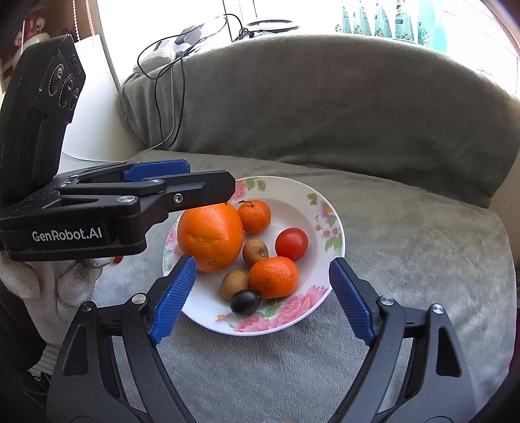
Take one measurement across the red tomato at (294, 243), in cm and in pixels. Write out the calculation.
Actual span ≈ 2.9 cm
Endpoints: (276, 237), (306, 248)
Span in pixels = √((306 − 276)² + (248 − 237)²) = 32 px
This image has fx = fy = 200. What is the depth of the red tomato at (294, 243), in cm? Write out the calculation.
Distance from the camera = focal length × actual span / span in pixels = 200 × 2.9 / 32 = 18.1 cm
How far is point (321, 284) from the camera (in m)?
0.144
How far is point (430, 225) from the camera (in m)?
0.177
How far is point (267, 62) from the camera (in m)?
0.218
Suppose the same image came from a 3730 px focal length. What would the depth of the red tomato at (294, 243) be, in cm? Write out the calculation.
Distance from the camera = focal length × actual span / span in pixels = 3730 × 2.9 / 32 = 338.0 cm
